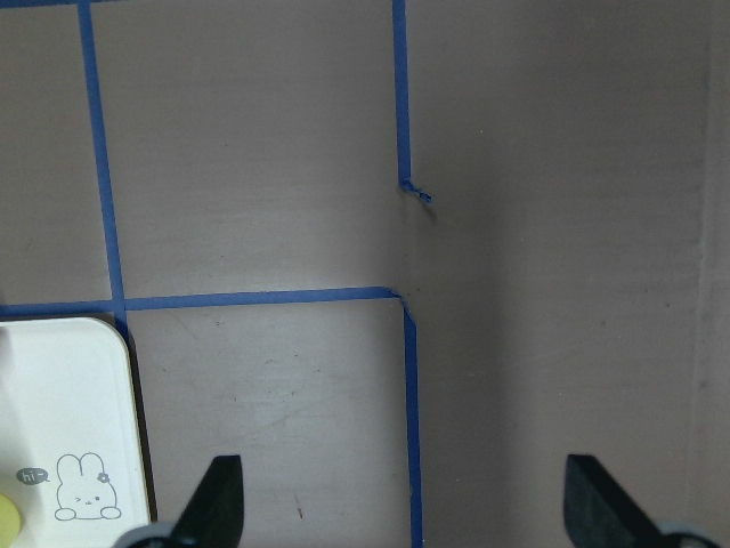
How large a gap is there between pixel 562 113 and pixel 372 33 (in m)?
0.16

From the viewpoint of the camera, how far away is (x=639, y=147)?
0.41m

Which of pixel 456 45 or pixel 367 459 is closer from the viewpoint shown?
pixel 456 45

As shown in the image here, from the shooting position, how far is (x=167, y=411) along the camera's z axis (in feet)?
1.48

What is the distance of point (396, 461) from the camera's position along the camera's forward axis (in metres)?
0.46

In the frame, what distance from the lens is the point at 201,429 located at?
1.483ft

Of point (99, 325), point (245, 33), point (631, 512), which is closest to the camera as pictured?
point (631, 512)

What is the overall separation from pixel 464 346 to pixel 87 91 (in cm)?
36.0

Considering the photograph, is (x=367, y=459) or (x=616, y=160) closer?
(x=616, y=160)

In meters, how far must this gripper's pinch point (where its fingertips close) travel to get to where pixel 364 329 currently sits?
0.28

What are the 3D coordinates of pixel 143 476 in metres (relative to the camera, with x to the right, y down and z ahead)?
(-0.193, 0.173, 0.455)

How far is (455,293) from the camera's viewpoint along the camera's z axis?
1.417ft

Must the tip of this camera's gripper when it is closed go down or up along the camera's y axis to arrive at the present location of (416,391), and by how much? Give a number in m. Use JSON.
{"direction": "down", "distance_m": 0.039}

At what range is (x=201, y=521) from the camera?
0.366ft

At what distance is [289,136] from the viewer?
0.41m

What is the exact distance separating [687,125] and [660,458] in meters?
0.28

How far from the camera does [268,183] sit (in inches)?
16.50

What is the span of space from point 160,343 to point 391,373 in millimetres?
195

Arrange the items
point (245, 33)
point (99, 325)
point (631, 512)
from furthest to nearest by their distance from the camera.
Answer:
point (99, 325)
point (245, 33)
point (631, 512)

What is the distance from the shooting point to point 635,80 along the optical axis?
405mm

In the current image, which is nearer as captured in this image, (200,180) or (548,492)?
(200,180)

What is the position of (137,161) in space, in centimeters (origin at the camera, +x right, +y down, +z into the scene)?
(-18.2, -9.0, 41.7)

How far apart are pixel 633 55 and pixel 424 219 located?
0.657ft

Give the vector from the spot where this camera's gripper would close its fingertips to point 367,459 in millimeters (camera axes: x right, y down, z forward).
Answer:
(-12, 100, 295)

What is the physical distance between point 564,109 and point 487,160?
69 millimetres

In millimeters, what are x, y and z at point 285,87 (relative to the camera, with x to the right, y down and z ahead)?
(-63, -145, 407)

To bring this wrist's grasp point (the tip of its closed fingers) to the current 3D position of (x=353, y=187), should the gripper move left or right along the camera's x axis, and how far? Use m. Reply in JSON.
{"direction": "left", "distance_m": 0.024}
